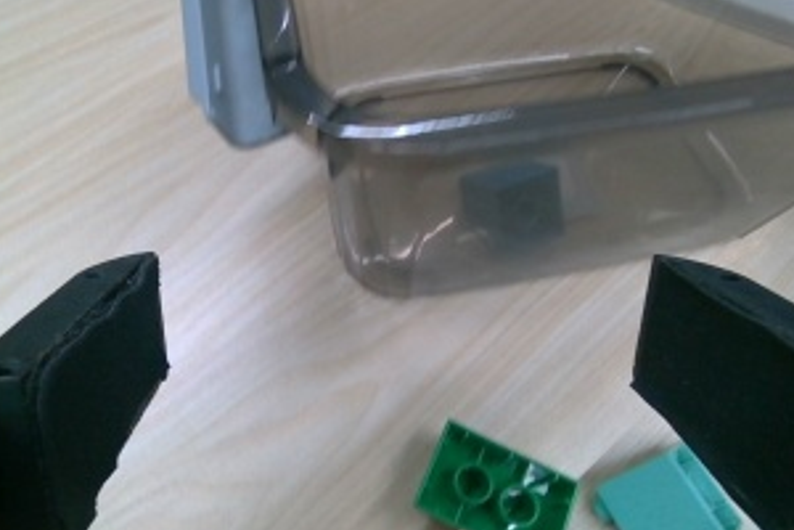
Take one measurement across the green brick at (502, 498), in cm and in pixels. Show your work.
Real span ≈ 4.8 cm
Endpoints: (430, 464), (566, 529)
Span in the image = √((566 − 430)² + (529 − 464)²) = 151 px
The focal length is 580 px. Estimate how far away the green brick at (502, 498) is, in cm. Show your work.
Distance = focal length × real span ÷ span in the image = 580 × 4.8 ÷ 151 = 18.4 cm
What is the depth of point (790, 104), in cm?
13.4
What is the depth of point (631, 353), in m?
0.238
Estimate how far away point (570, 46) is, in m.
0.322
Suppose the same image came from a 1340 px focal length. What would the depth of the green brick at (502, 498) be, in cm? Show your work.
Distance = focal length × real span ÷ span in the image = 1340 × 4.8 ÷ 151 = 42.6 cm
